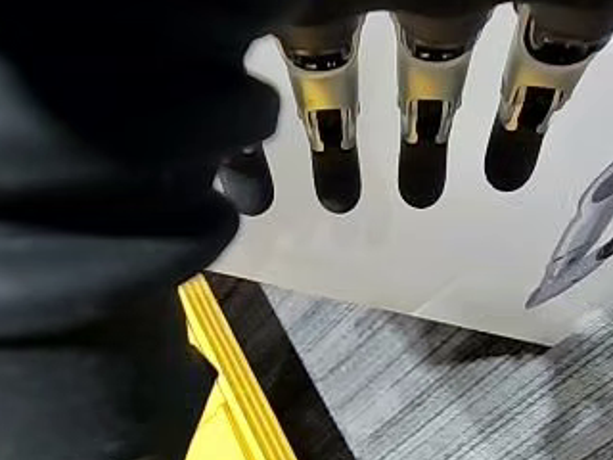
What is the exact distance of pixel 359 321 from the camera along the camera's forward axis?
27.32 inches

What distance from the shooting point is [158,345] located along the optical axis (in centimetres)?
6.6

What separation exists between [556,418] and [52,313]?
589mm

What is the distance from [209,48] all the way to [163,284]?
2.3 centimetres

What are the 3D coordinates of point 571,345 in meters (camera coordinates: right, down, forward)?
(0.265, 0.115, 0.546)

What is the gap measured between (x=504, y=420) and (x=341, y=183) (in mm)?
507

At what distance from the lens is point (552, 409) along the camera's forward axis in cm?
54.8

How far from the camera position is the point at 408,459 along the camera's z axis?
63.2 centimetres

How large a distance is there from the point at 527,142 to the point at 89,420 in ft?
0.367

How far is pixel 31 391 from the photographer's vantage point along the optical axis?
59 mm

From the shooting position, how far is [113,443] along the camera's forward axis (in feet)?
0.210

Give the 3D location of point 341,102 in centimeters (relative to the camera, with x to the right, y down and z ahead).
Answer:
(0.8, -2.8, 13.2)

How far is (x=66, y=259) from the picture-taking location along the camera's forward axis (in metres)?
0.055

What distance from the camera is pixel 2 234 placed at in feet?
0.175

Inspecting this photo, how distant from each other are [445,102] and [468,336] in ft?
1.738

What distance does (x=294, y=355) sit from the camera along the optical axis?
2.472 feet

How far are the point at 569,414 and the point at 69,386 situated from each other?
1.902 ft

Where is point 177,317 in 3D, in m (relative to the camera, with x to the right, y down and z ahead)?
(-0.015, 0.010, 0.069)
